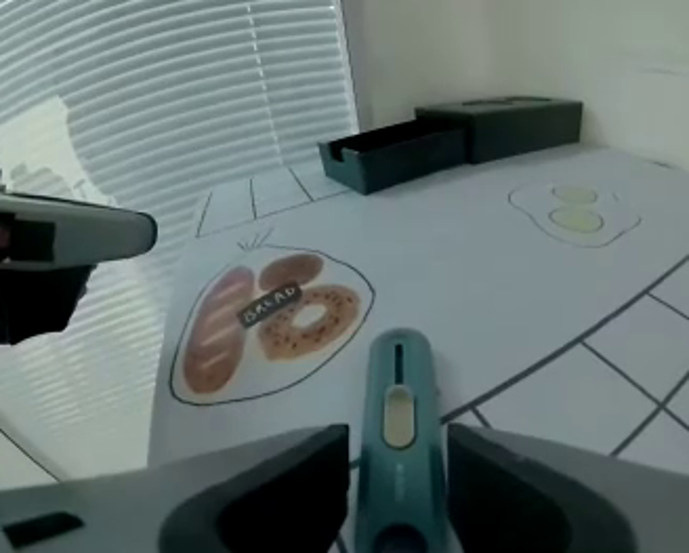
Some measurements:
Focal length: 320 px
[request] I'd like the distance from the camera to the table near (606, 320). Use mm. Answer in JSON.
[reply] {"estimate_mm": 133}
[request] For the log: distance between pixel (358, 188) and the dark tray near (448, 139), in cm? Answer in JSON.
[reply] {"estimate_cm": 12.8}
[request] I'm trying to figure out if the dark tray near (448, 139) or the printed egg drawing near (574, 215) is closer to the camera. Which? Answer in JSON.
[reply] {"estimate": "printed egg drawing"}
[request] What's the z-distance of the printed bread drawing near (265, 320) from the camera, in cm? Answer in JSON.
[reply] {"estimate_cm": 20.2}
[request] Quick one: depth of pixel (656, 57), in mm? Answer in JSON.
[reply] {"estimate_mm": 239}
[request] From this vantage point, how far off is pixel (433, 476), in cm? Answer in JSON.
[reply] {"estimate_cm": 8.9}
